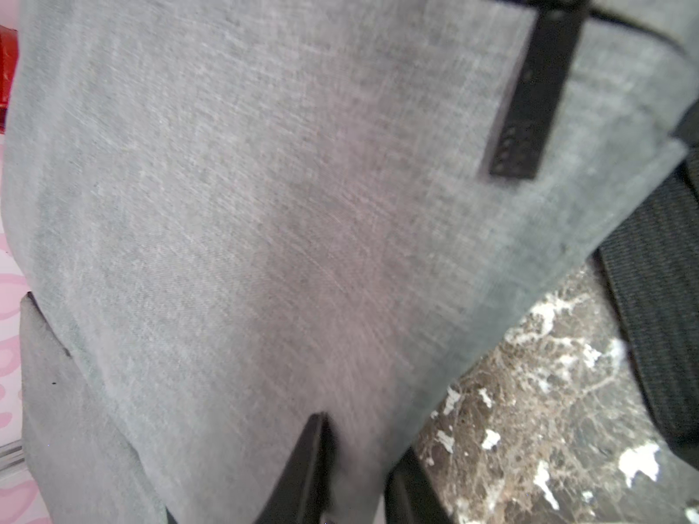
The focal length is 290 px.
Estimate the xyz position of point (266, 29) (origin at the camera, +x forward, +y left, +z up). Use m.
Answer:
(0.095, 0.027, 0.070)

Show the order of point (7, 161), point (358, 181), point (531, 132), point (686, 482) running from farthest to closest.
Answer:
point (7, 161), point (686, 482), point (358, 181), point (531, 132)

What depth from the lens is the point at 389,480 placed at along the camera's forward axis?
7.9cm

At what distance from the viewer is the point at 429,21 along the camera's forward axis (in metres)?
0.07

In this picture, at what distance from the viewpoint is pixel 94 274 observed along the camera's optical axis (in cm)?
16.8

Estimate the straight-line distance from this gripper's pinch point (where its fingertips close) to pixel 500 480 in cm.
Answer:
10.4

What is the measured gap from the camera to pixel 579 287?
0.13 meters

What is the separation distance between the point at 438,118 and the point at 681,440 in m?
0.14

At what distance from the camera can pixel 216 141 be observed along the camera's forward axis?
0.11 m

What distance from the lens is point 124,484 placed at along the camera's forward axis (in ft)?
0.92

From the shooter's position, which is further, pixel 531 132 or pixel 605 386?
pixel 605 386

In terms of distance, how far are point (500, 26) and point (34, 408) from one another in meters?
0.66

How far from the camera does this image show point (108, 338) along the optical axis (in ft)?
0.55

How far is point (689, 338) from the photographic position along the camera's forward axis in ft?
0.34

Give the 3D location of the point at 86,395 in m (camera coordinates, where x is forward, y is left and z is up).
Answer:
(0.335, 0.296, -0.141)

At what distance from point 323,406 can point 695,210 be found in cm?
14.8

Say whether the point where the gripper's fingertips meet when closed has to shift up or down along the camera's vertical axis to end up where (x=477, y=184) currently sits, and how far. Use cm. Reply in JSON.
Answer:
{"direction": "up", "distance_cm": 6.7}

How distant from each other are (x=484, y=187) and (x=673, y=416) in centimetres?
12.2

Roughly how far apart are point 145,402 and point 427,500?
0.16 metres

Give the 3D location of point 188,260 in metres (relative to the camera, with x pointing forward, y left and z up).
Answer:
(0.124, 0.067, 0.000)

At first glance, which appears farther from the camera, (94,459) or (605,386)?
(94,459)

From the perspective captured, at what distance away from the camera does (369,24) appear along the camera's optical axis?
7.8 cm

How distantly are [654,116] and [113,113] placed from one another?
0.654 feet

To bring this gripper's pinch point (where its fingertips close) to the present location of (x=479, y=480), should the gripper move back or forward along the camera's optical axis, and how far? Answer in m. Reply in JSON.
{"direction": "forward", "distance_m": 0.056}

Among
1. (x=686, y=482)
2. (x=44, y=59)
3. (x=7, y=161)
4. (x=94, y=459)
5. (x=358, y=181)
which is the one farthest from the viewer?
(x=94, y=459)

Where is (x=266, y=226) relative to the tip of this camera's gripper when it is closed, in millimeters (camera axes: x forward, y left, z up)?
(8, 31, 62)

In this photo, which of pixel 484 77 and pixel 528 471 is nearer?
pixel 484 77
